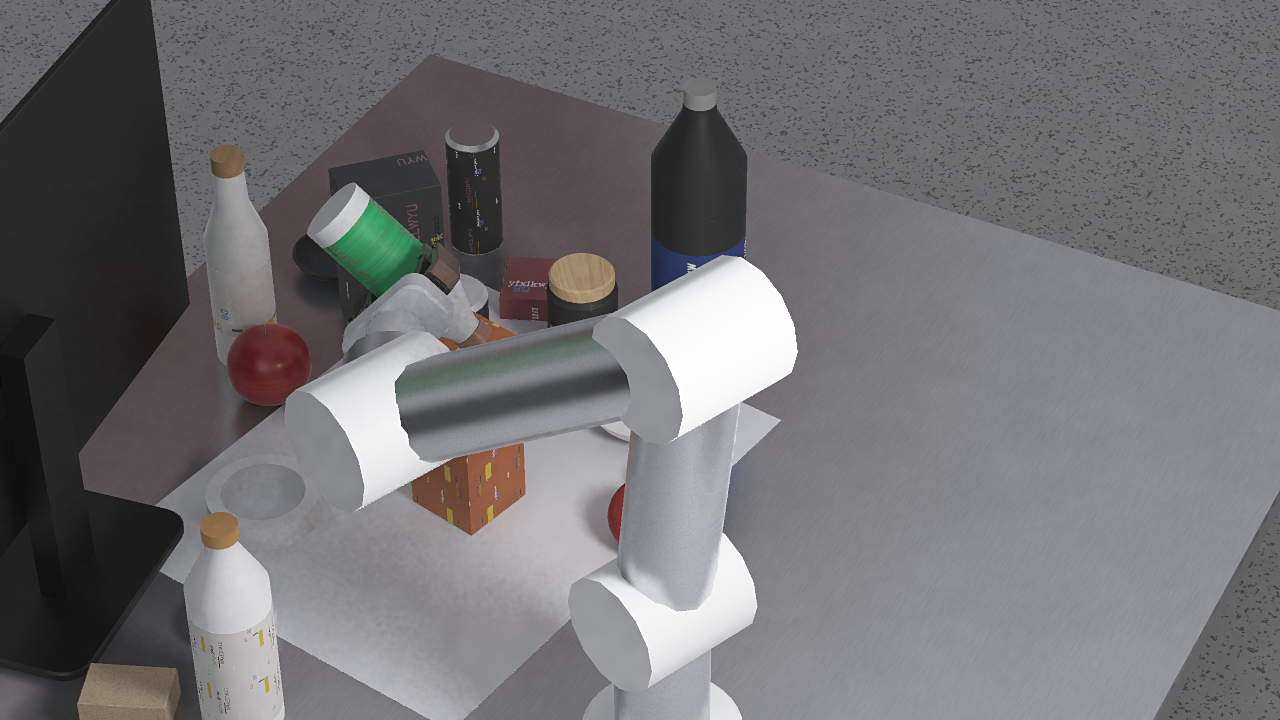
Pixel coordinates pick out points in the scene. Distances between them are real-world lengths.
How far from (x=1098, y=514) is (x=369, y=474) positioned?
2.575 feet

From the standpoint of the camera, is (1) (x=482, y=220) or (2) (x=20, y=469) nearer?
(2) (x=20, y=469)

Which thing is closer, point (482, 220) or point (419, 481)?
point (419, 481)

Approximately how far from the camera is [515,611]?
2501mm

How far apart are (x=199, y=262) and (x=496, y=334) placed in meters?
1.75

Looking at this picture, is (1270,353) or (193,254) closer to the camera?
(1270,353)

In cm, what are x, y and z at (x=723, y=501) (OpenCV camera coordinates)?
(6.2, 10.6, 215.4)

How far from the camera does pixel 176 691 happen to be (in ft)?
7.91

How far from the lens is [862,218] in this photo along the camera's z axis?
2.95 meters

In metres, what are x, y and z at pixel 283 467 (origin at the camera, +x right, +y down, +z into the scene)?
(-0.323, 0.097, 2.616)

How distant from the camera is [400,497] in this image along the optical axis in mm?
2617

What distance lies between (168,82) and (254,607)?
7.789 ft

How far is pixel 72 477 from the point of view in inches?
96.84

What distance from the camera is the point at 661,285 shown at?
2.68m

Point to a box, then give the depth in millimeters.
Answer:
[129,693], 2384 millimeters

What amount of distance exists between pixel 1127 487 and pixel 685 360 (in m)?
0.75

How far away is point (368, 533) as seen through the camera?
2.58 metres

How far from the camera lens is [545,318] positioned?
9.227 ft
